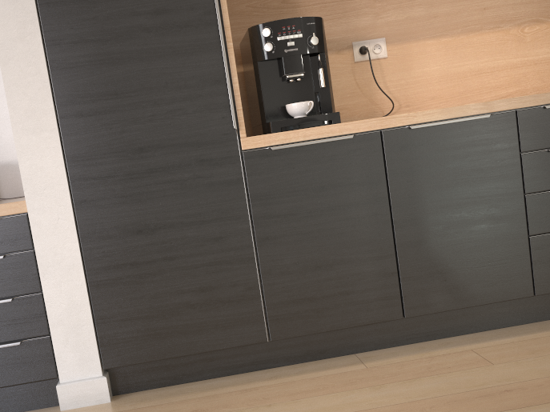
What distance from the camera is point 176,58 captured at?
2428 millimetres

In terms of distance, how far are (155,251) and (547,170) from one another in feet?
4.75

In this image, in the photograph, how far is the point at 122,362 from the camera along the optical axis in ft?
8.11

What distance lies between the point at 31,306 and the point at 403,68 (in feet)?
6.03

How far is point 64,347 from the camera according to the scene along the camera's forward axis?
2.44 meters

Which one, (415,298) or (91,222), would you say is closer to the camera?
(91,222)

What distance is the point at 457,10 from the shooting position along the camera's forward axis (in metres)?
3.16

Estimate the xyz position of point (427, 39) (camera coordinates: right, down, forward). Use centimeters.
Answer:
(66, -72, 315)

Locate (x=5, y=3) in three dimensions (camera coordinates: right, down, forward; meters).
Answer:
(-0.89, -0.67, 2.34)

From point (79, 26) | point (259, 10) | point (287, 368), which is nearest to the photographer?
point (79, 26)

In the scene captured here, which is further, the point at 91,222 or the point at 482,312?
the point at 482,312

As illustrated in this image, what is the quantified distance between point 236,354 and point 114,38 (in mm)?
1189

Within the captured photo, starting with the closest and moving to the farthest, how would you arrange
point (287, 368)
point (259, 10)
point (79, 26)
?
point (79, 26)
point (287, 368)
point (259, 10)

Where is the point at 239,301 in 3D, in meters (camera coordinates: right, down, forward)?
(-0.13, 0.34, 2.52)

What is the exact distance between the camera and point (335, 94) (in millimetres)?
3110

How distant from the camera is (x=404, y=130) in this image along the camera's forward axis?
2.55 meters

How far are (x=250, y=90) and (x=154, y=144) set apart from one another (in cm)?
57

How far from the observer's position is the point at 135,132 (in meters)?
2.42

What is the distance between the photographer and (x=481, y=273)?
263 cm

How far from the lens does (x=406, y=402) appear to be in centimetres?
211

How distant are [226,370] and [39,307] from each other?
2.31 ft

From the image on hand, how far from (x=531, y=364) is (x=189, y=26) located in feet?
5.18

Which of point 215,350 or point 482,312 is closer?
point 215,350
